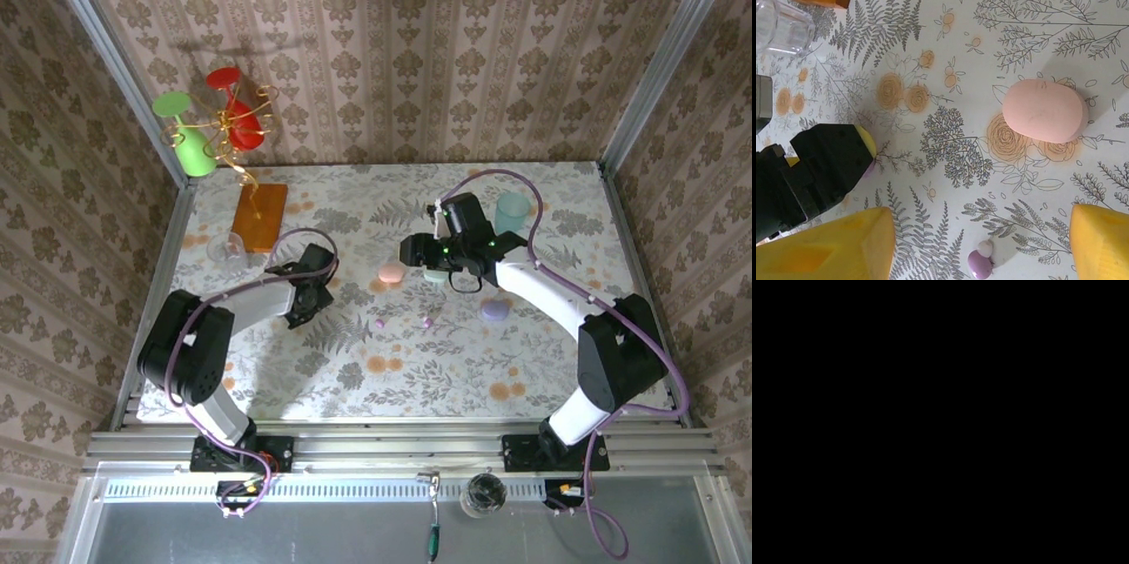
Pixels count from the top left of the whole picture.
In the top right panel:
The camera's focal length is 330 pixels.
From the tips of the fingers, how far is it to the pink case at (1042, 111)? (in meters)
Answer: Looks like 0.136 meters.
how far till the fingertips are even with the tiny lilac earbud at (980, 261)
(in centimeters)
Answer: That'd be 10.0 centimeters.
